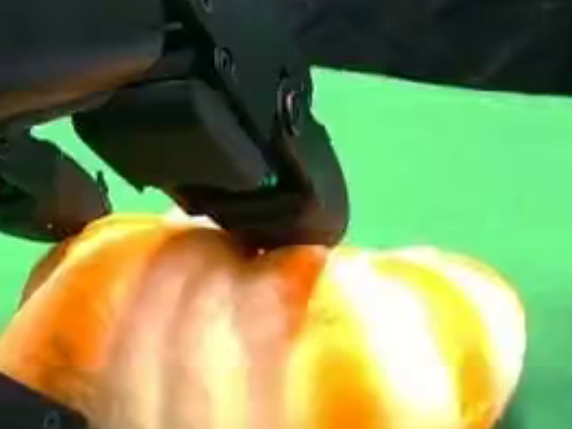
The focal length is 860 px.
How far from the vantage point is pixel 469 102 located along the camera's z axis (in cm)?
43.0

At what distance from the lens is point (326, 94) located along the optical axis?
431mm

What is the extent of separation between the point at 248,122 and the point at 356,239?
0.162 metres

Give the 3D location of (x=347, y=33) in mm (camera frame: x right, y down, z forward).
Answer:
(55, -170, 840)

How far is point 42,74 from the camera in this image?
7.6cm

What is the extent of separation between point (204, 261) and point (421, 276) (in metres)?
0.038

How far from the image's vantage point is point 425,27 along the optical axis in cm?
81.4

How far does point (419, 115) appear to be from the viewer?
40.8 cm

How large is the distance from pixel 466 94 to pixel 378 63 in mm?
403

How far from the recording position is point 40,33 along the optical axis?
0.248ft

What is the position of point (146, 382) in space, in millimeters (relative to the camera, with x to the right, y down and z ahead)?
(-23, 28, 137)

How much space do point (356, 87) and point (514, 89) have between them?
0.402 meters

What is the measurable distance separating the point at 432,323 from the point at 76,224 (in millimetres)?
69

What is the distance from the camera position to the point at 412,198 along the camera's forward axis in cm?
31.3

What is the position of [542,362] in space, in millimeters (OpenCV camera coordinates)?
(62, 37, 215)

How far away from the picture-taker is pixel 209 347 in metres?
0.138

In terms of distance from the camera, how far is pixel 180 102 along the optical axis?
11.0 cm
